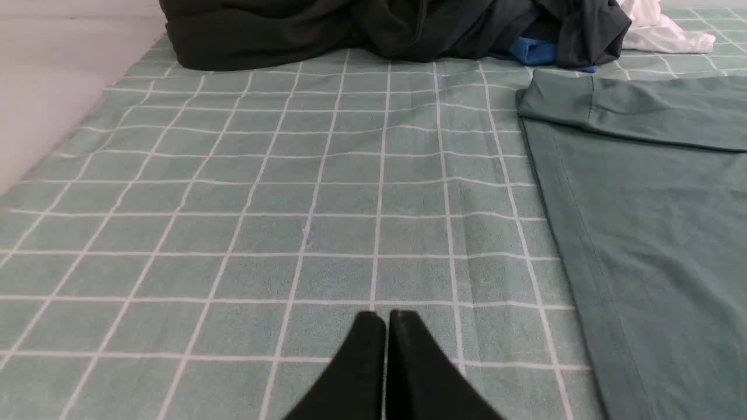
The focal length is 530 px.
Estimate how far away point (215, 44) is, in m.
0.55
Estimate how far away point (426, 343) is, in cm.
9.8
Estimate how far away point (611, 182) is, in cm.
37.9
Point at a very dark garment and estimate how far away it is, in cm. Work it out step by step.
Location: (229, 34)
Opposite edges: (168, 35), (623, 35)
Span in the image = 623 - 168 = 455 px
Actual span ≈ 47.1 cm
Depth = focal length * actual span / span in the image = 530 * 47.1 / 455 = 54.9 cm
